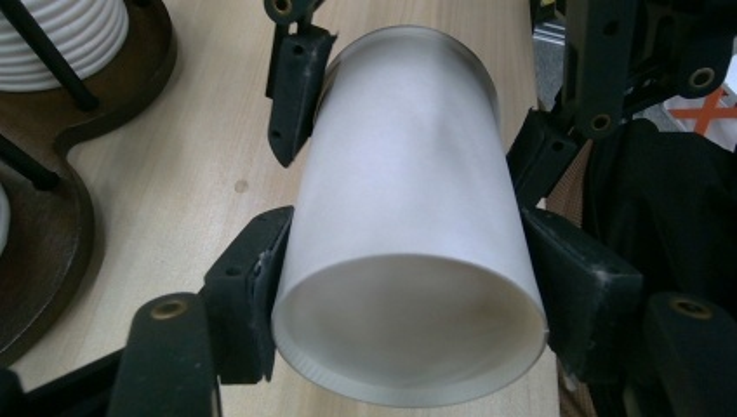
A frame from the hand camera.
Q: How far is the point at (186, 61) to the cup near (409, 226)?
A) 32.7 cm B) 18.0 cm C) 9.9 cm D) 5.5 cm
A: B)
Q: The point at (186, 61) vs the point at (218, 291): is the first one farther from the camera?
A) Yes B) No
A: A)
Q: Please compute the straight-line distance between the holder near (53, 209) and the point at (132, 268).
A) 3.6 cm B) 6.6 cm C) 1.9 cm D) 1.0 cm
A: A)
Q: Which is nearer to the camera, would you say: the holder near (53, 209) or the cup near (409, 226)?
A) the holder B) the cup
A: B)
